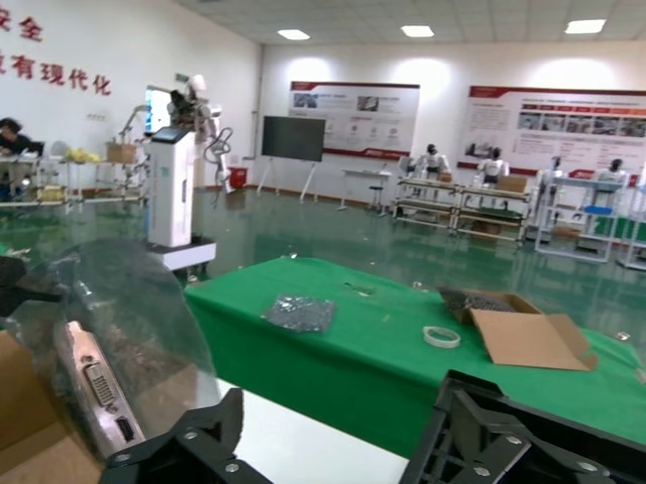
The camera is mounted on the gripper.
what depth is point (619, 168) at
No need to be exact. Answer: It's 5.7 m away.
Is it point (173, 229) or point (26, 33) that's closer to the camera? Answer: Point (173, 229) is closest.
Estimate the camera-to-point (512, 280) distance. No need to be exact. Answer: Approximately 4.1 m.
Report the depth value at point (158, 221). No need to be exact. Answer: Point (158, 221) sits about 3.0 m away.
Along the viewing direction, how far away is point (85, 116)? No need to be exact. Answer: Depth: 5.2 m.
